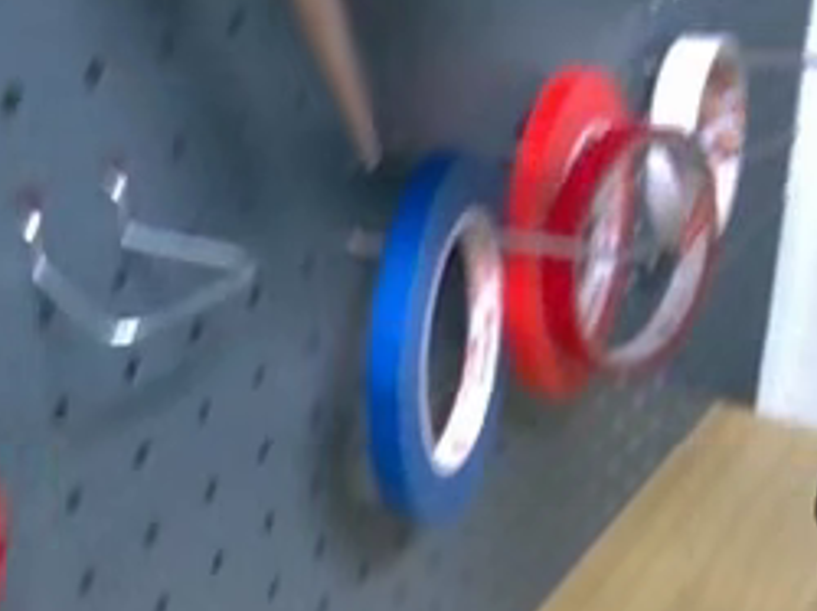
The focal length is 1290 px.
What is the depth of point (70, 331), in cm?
28.2
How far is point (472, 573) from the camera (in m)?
0.50
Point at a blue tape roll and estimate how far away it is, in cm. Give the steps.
Pixel: (423, 465)
Edges: (427, 517), (441, 155)
Size in pixels = sqrt((441 - 427)^2 + (517 - 155)^2) = 362 px
Actual size ≈ 10.7 cm
Distance = focal length * actual size / size in pixels = 1290 * 10.7 / 362 = 38.1 cm
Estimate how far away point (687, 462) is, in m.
0.66
